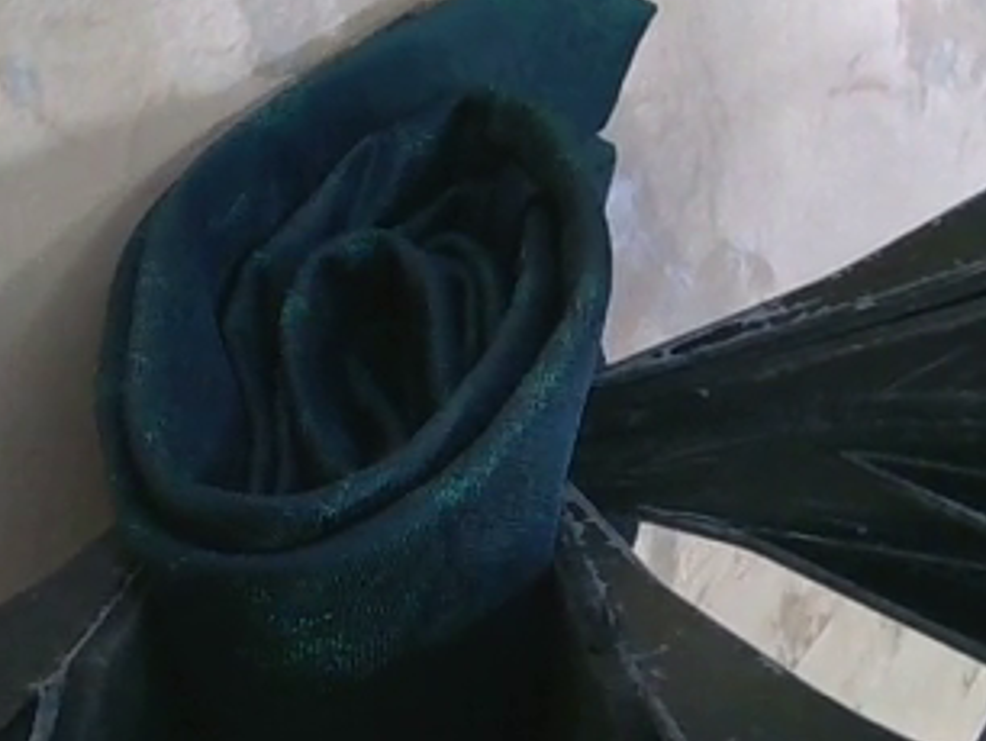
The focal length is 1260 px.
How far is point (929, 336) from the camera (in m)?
0.137
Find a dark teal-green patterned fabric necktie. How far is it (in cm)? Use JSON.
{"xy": [356, 307], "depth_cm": 15.5}
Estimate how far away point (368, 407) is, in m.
0.147
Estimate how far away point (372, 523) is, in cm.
11.5
